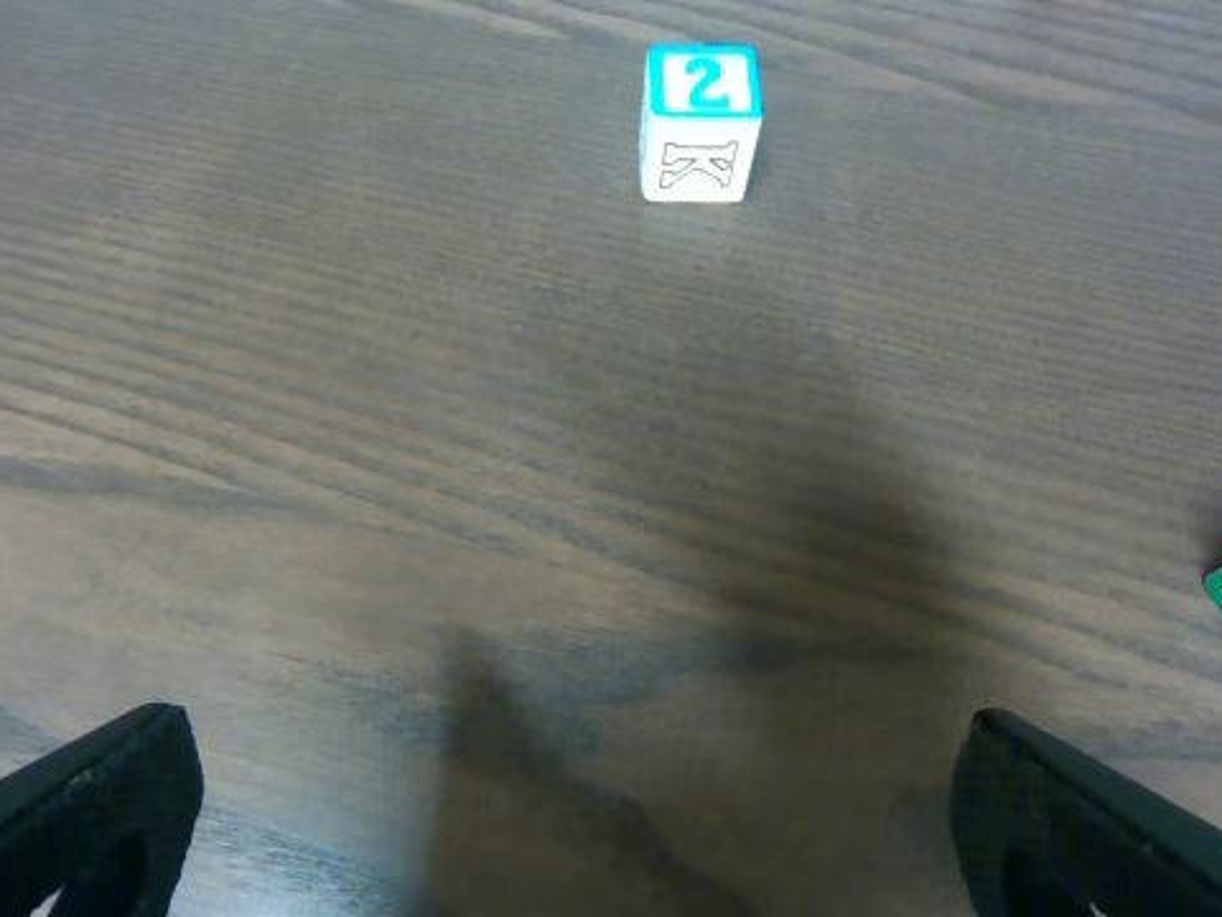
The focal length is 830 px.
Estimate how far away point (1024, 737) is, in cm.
8.4
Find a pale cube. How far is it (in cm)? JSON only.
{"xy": [701, 80], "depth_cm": 21.8}
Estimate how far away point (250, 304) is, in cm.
22.1
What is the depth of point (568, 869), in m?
0.159
